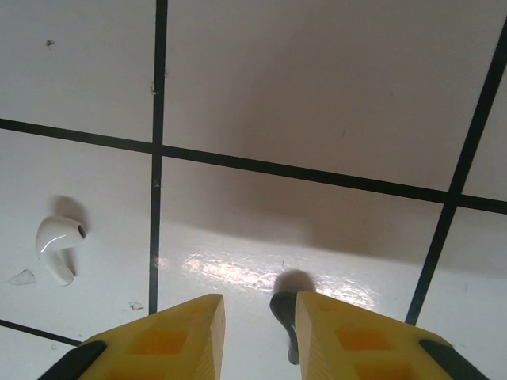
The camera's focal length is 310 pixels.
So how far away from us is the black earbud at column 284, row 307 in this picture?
Roughly 11.6 centimetres.
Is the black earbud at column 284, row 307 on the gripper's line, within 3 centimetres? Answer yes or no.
Yes.
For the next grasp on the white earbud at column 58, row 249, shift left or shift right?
Left.
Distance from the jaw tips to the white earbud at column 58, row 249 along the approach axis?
Roughly 3.3 centimetres.
